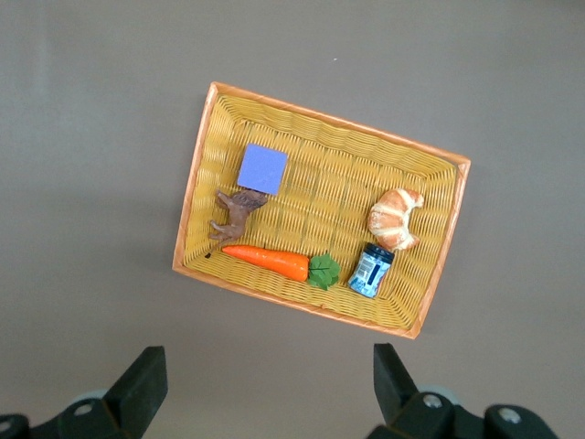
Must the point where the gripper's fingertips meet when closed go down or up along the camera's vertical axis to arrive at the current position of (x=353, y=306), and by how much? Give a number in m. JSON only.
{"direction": "down", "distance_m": 0.077}

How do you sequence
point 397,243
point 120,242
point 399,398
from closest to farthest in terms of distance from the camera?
point 399,398
point 397,243
point 120,242

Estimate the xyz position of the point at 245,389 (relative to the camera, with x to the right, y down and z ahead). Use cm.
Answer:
(-8.6, 29.3, 61.3)

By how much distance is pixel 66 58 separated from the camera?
55.0 centimetres

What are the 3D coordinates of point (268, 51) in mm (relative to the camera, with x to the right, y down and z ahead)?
(-41, -264, 550)

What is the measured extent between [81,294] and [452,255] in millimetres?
627

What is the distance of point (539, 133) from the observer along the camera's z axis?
0.565m

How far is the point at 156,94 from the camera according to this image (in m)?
0.557

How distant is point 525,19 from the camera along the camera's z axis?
545 millimetres

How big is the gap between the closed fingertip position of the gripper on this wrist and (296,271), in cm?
39.5

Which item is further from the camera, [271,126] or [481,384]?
[481,384]

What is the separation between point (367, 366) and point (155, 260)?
1.326 ft

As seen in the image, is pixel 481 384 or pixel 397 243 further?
pixel 481 384

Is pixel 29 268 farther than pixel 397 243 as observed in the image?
Yes

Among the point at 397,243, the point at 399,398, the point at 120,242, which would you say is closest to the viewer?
the point at 399,398

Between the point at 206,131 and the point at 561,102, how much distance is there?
55.9 cm

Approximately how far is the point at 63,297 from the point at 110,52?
0.409 metres

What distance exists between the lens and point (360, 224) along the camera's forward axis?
58.0 cm

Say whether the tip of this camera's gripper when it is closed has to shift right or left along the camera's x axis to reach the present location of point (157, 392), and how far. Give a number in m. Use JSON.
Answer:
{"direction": "left", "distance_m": 0.044}

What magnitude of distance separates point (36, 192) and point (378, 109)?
0.572 m

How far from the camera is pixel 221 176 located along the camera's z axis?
0.567 meters

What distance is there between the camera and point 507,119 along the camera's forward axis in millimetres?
563

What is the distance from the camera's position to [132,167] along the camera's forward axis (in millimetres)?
570

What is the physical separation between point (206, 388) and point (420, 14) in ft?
2.325

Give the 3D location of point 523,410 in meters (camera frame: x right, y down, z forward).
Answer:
(0.063, 0.052, 0.096)

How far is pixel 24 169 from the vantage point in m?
0.569

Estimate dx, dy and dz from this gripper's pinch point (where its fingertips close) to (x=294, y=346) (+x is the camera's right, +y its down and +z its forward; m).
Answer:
(0.011, 0.155, 0.441)
